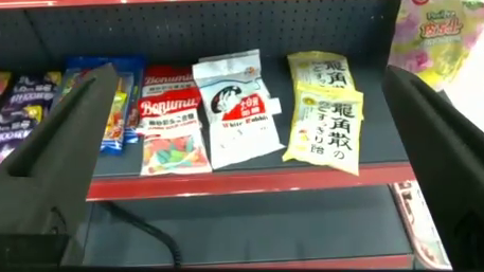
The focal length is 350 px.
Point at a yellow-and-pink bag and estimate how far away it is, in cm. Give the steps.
Location: (435, 30)
Edge pixels: (398, 12), (470, 49)
Apparent size = √((470 − 398)² + (49 − 12)²) = 81 px
True size ≈ 16.9 cm
Depth = focal length × true size / apparent size = 350 × 16.9 / 81 = 73.0 cm
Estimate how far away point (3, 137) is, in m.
0.680
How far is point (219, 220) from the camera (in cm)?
97.5
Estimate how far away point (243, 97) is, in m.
0.690
